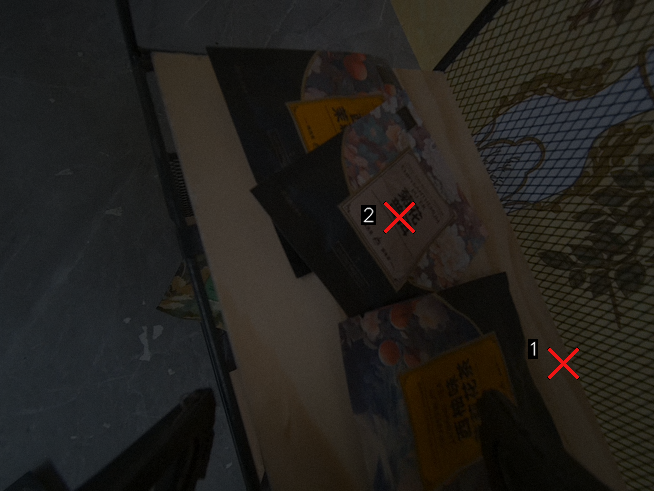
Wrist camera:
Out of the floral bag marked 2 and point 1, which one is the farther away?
Point 1 is further.
